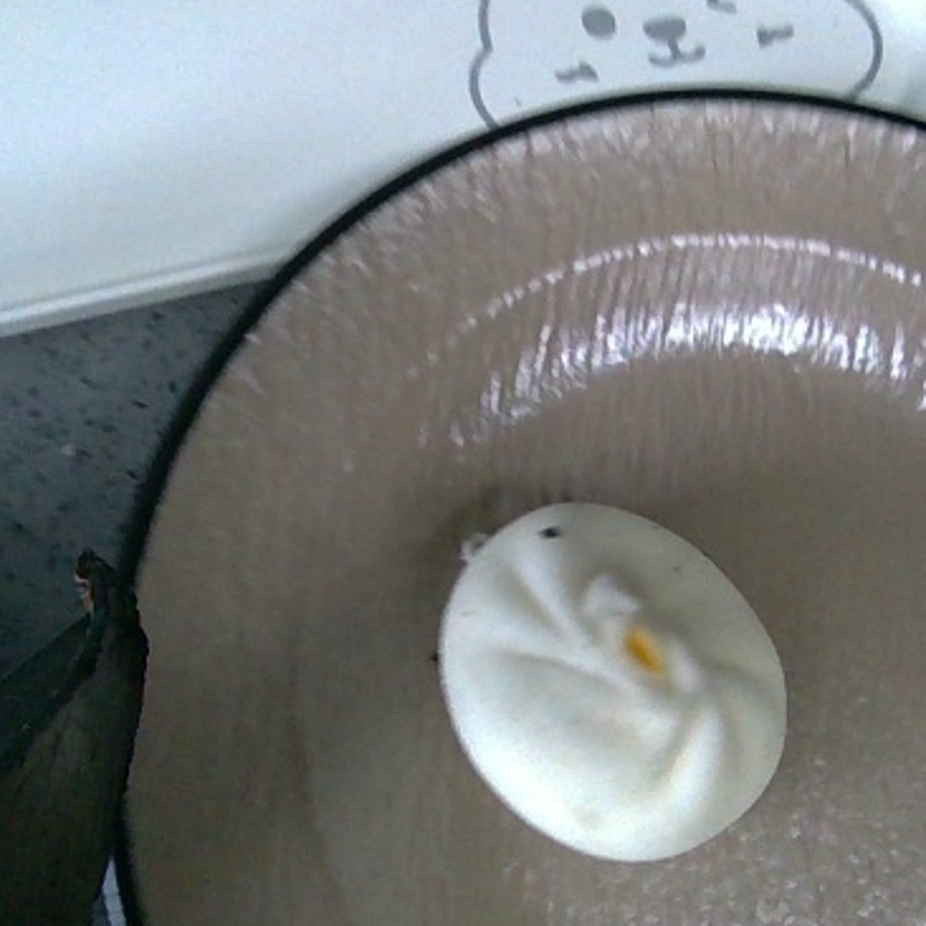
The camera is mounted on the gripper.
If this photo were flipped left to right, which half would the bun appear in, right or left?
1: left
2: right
1
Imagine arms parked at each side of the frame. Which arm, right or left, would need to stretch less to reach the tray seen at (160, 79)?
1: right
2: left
2
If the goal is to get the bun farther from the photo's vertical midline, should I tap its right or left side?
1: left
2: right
1
